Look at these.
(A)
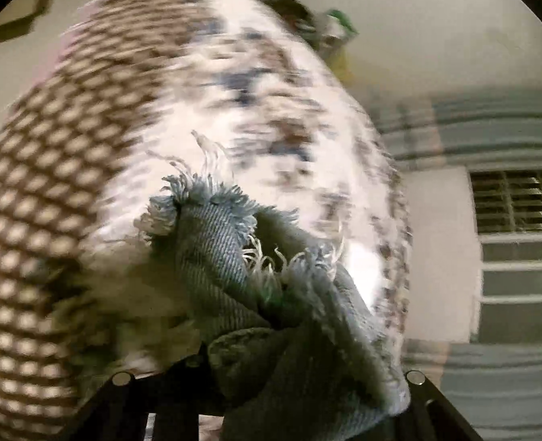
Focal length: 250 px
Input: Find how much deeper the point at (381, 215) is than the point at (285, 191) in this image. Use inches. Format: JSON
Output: {"result_in": 18.6}
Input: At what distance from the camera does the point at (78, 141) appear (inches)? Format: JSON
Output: {"result_in": 8.7}
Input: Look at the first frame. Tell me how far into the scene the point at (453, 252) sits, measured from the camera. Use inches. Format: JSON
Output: {"result_in": 54.5}
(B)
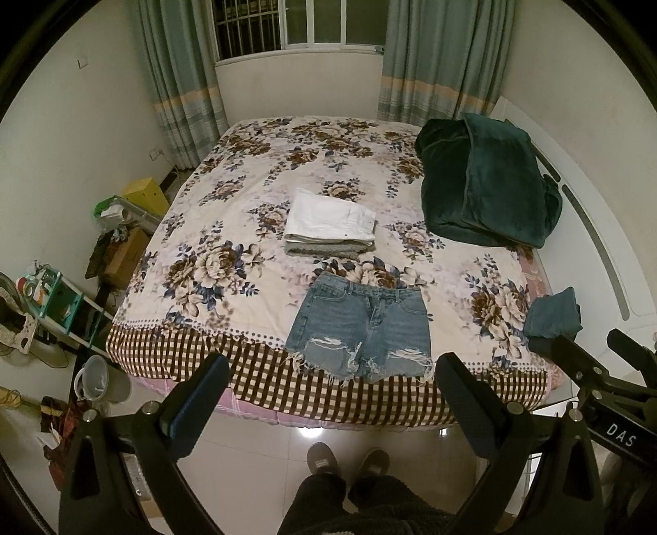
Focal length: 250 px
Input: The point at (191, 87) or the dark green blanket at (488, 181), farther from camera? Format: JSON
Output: {"result": "point at (191, 87)"}
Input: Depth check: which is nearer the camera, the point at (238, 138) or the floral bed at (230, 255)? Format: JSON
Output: {"result": "floral bed at (230, 255)"}
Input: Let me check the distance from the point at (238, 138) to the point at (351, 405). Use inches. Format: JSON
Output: {"result_in": 65.2}
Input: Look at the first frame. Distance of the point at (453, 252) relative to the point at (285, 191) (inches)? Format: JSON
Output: {"result_in": 61.1}
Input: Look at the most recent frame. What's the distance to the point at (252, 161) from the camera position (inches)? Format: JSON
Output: {"result_in": 48.9}
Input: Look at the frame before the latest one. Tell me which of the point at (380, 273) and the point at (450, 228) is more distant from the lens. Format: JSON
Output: {"result": "point at (450, 228)"}
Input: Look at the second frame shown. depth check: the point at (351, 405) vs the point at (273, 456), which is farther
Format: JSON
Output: {"result": "point at (273, 456)"}
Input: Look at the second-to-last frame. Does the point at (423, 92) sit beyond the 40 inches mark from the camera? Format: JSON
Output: {"result": true}
